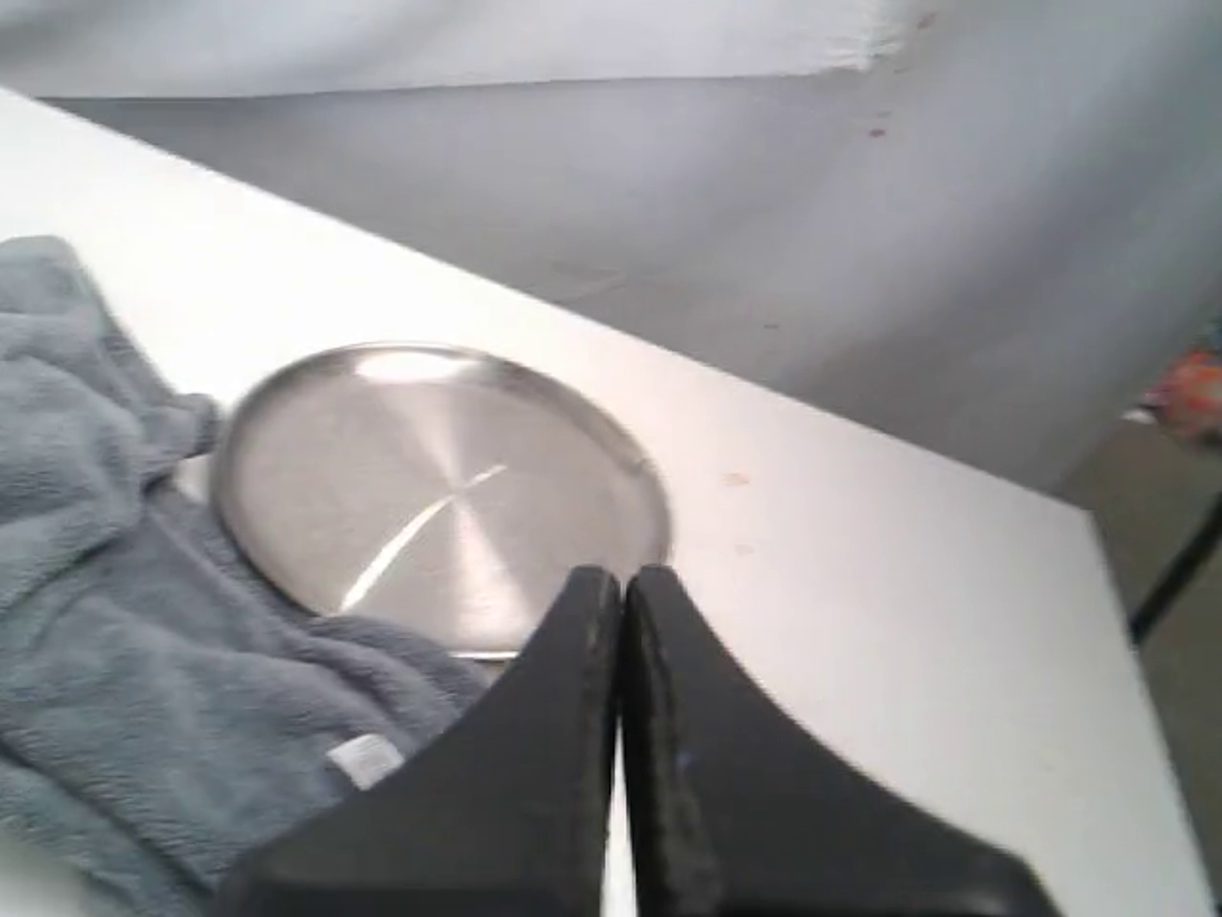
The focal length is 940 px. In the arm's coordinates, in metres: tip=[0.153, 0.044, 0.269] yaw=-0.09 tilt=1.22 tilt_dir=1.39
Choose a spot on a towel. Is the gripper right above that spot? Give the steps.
Towel: pixel (132, 633)
Where the gripper would land: below the image
Error right in the image: about -0.129 m
Error up in the image: about 0.174 m
Image right, in the arm's axes = (cos(yaw), sin(yaw)) = (cos(-0.09), sin(-0.09)) = (0.996, -0.090)
Image up, in the arm's axes = (-sin(yaw), cos(yaw)) = (0.090, 0.996)
Move = error right * image right + error up * image up = -0.129 * (0.996, -0.090) + 0.174 * (0.090, 0.996) = (-0.113, 0.185) m
Target = tip + move = (0.153, 0.044) + (-0.113, 0.185) = (0.040, 0.229) m
Length of the move = sqrt((-0.113)^2 + 0.185^2) = 0.217 m
Lined up (within 0.02 m)? 0.217 >= 0.02, so no
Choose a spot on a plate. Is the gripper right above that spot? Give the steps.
Plate: pixel (430, 488)
Where the gripper would land: below the image
Error right in the image: about -0.019 m
Error up in the image: about 0.325 m
Image right, in the arm's axes = (cos(yaw), sin(yaw)) = (cos(-0.09), sin(-0.09)) = (0.996, -0.090)
Image up, in the arm's axes = (-sin(yaw), cos(yaw)) = (0.090, 0.996)
Move = error right * image right + error up * image up = -0.019 * (0.996, -0.090) + 0.325 * (0.090, 0.996) = (0.010, 0.325) m
Target = tip + move = (0.153, 0.044) + (0.010, 0.325) = (0.163, 0.369) m
Length of the move = sqrt(0.010^2 + 0.325^2) = 0.325 m
Lined up (within 0.02 m)? 0.325 >= 0.02, so no
